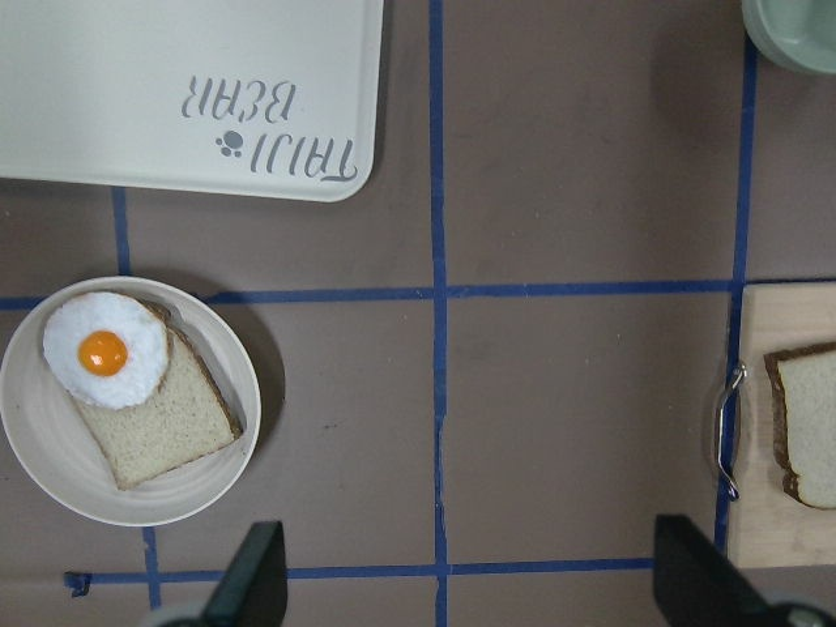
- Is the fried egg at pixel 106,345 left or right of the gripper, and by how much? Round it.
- 25 centimetres left
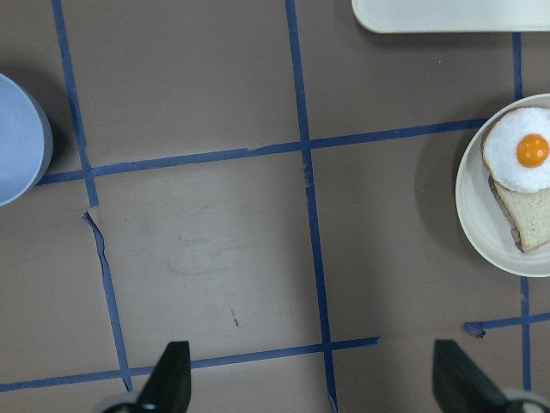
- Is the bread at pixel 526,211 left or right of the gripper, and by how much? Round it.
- 26 centimetres right
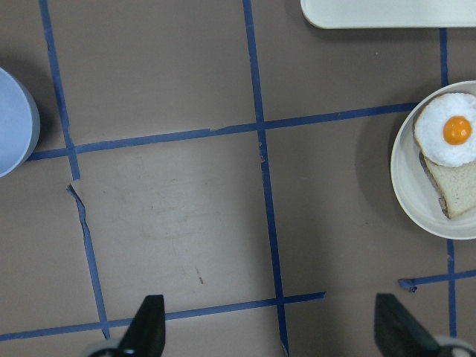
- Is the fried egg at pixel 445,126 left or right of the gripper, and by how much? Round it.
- 23 centimetres right
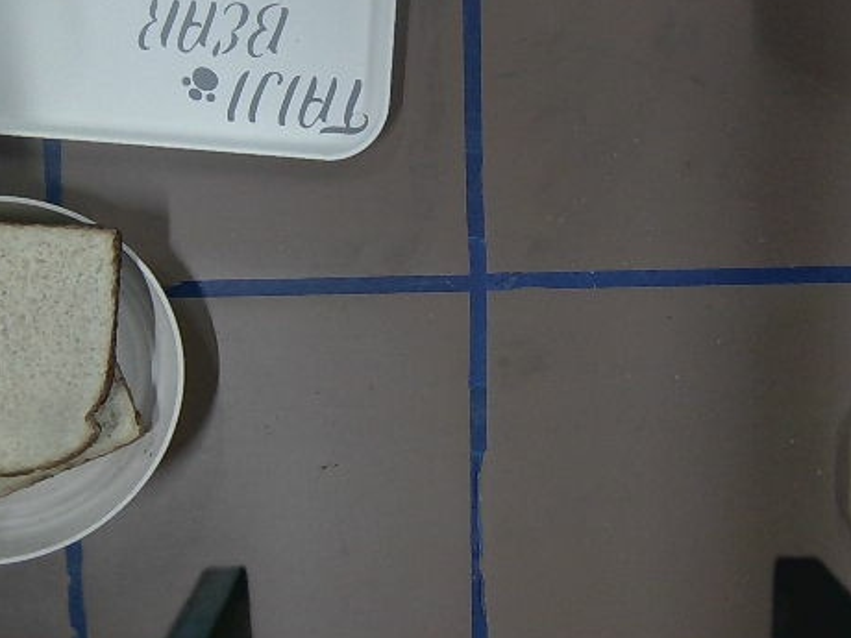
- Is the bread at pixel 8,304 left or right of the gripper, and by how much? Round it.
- 25 centimetres left
